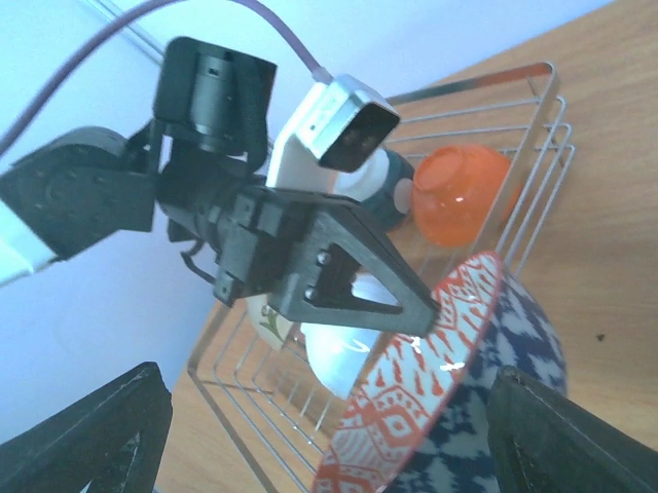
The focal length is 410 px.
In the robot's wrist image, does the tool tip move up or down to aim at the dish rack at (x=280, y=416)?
Down
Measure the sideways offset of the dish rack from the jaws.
Left: 6.0 cm
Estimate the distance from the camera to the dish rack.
49.3 cm
